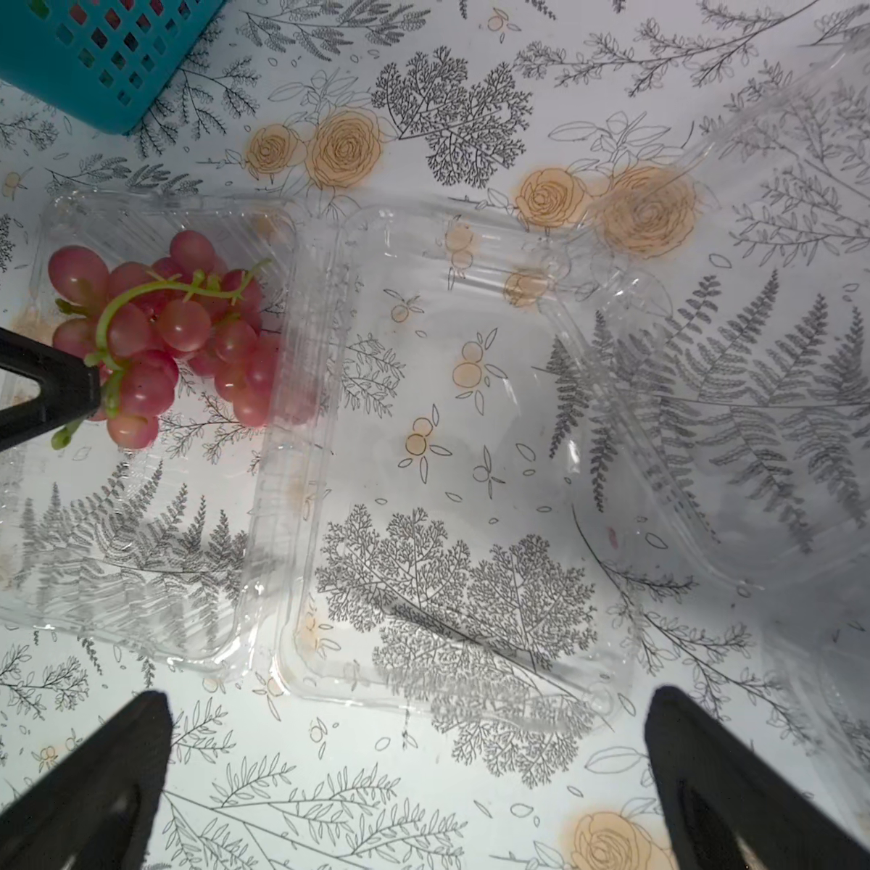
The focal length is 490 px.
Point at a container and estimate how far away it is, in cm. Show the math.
Position in the image: (842, 396)
Edge pixels: (827, 61), (827, 582)
Apparent size = 582 - 61 = 521 px
True size ≈ 19.4 cm
Distance from the camera = focal length * true size / apparent size = 490 * 19.4 / 521 = 18.2 cm
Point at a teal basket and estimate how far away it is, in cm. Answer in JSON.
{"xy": [93, 56], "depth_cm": 23.5}
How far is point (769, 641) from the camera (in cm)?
17.9
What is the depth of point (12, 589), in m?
0.263
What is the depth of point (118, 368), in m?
0.194
